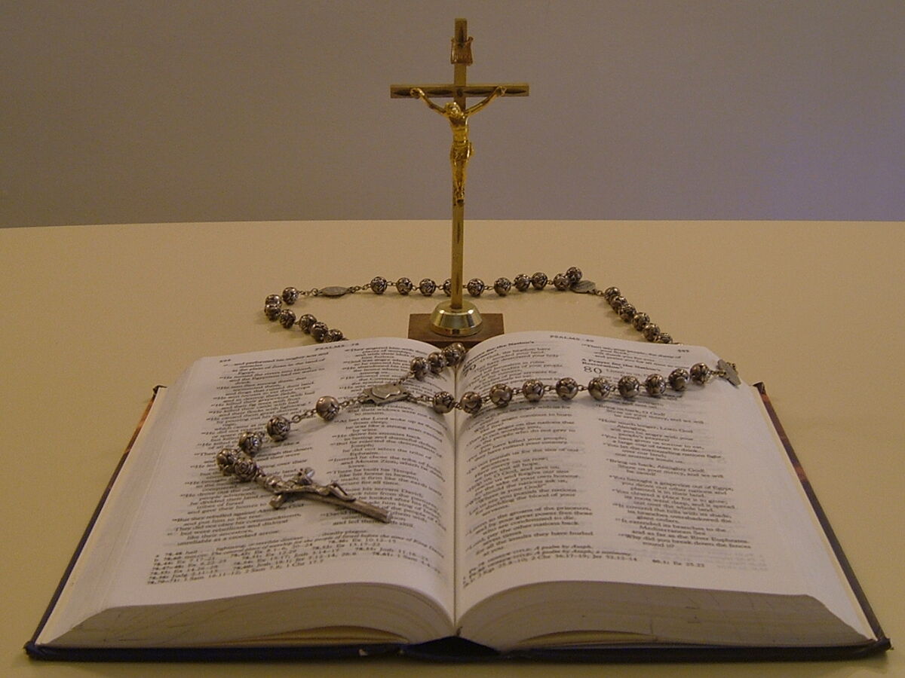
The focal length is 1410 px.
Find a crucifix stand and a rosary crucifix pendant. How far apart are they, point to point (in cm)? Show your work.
Crucifix stand: pixel (461, 152), depth ≈ 68.3 cm
Rosary crucifix pendant: pixel (318, 493), depth ≈ 55.2 cm
Offset across the image ≈ 16.2 cm
Depth offset = 68.3 − 55.2 = 13.1 cm
Distance = √(offset across the image² + depth offset²) = √(16.2² + 13.1²) = 20.8 cm
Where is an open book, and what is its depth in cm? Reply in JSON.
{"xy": [457, 515], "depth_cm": 56.1}
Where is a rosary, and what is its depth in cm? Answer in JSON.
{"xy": [437, 364], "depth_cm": 64.9}
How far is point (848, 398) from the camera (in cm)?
67.3
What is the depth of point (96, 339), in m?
0.734
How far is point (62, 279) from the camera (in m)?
0.805
